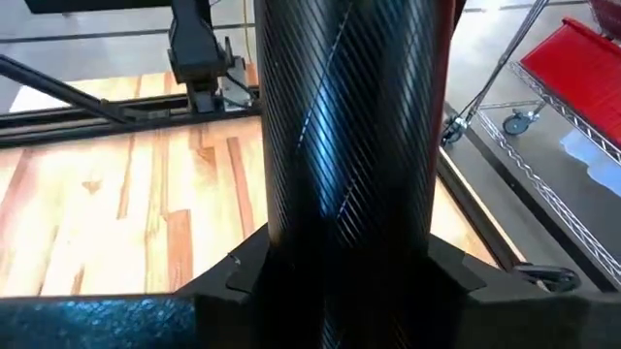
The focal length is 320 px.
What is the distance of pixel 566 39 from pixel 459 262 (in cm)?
159.6

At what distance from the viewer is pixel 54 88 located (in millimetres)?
478

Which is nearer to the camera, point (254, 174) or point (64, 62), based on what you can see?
point (254, 174)

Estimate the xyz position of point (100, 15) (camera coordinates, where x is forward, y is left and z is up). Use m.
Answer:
(2.554, 1.709, 1.303)

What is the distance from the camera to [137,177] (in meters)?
0.503

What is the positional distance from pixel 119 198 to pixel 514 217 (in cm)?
158.9

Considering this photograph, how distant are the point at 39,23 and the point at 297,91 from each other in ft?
10.982

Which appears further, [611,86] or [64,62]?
[64,62]

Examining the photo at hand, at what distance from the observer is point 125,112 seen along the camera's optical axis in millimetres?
549

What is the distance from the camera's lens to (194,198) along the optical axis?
1.587 feet

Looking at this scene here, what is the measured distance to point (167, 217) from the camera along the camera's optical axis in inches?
18.09

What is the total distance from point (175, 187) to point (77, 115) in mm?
254

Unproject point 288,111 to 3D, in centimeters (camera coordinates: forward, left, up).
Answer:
(6.1, 0.4, 1.2)

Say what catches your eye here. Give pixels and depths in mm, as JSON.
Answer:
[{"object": "dark woven-pattern tube", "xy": [345, 126], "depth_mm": 58}]

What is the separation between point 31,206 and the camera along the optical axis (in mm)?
458

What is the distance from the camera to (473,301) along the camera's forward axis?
56 mm

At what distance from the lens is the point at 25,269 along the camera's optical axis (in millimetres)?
398

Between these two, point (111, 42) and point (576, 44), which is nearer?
point (576, 44)
